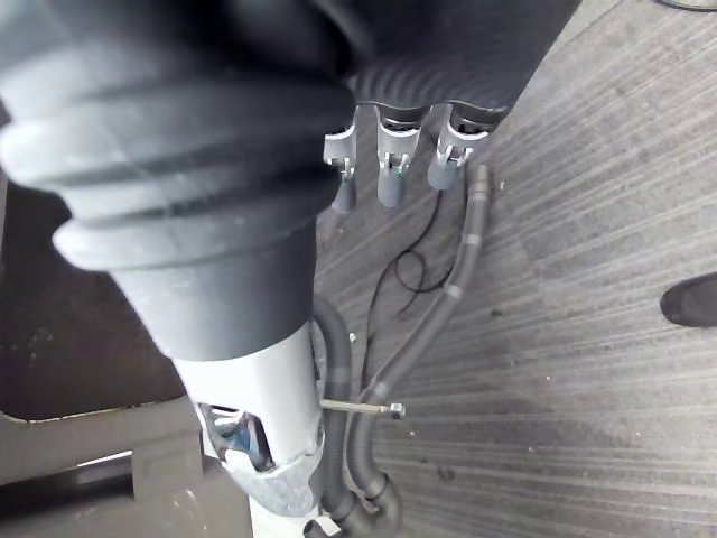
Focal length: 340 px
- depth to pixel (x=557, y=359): 57 cm
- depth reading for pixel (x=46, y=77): 4 cm
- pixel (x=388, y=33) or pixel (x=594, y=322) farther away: Pixel (x=594, y=322)
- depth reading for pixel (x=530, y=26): 7 cm
